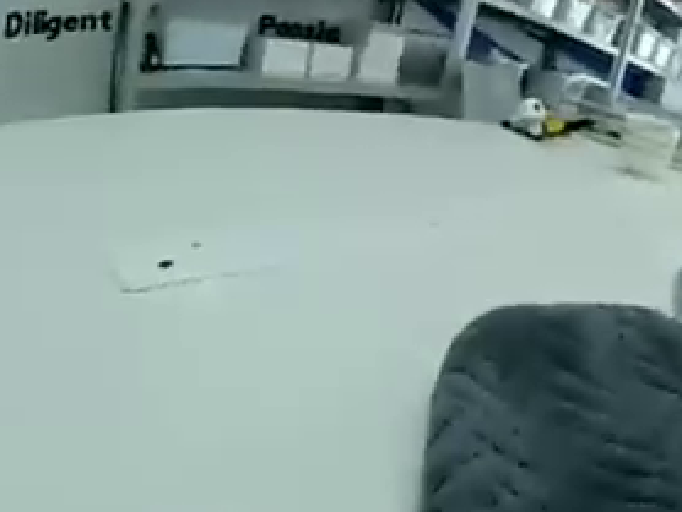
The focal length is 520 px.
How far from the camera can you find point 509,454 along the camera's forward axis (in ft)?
0.520

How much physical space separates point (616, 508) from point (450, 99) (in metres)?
2.359

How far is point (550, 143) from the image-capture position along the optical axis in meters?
1.095

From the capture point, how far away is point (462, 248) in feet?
1.261

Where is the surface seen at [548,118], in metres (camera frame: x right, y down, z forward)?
(0.446, -0.317, 1.073)

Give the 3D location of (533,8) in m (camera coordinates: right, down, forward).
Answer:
(0.968, -1.415, 2.538)

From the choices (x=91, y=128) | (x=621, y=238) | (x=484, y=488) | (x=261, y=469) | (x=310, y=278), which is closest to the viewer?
(x=484, y=488)

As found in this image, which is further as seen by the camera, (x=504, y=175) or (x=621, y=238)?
(x=504, y=175)

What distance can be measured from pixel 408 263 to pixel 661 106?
4926 millimetres

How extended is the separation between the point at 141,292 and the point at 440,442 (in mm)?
187

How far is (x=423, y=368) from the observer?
0.236 metres

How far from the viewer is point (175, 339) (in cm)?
23.8

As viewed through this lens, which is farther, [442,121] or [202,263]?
[442,121]

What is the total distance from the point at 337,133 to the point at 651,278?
0.510m

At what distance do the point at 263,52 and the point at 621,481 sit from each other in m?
2.270

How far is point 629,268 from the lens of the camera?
0.399 metres

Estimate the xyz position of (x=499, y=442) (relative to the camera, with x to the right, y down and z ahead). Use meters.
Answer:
(0.052, 0.064, 0.164)

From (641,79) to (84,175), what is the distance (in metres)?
5.069

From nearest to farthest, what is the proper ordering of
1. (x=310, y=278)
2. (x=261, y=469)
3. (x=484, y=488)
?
(x=484, y=488) < (x=261, y=469) < (x=310, y=278)

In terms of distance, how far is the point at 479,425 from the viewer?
17.0 centimetres

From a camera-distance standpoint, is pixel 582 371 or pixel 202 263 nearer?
pixel 582 371

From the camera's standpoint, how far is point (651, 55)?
10.545 feet

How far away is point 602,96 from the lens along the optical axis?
304.7 centimetres
